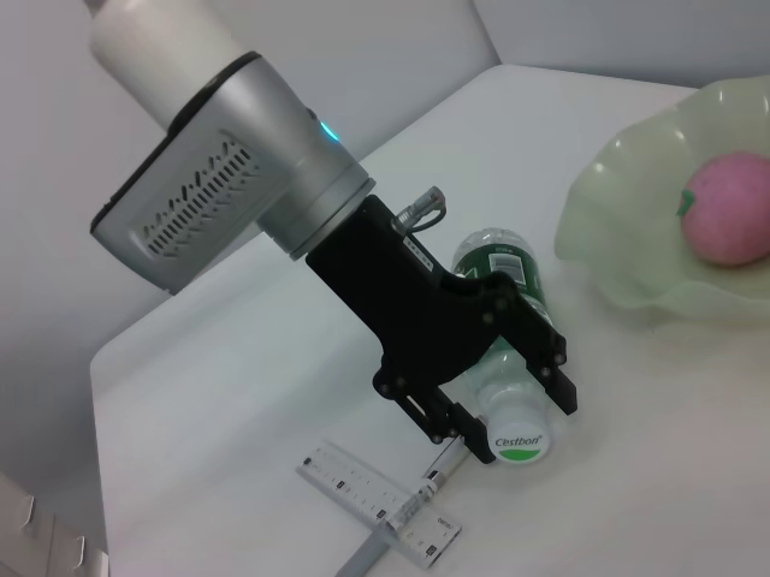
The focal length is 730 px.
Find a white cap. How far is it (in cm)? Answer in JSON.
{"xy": [517, 427], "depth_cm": 37.4}
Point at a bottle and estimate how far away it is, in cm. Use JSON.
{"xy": [511, 399], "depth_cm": 38.5}
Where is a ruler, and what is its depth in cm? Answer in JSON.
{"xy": [394, 511], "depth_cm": 40.9}
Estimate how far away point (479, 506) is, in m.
0.396
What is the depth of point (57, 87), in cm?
71.7
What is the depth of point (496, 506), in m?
0.391
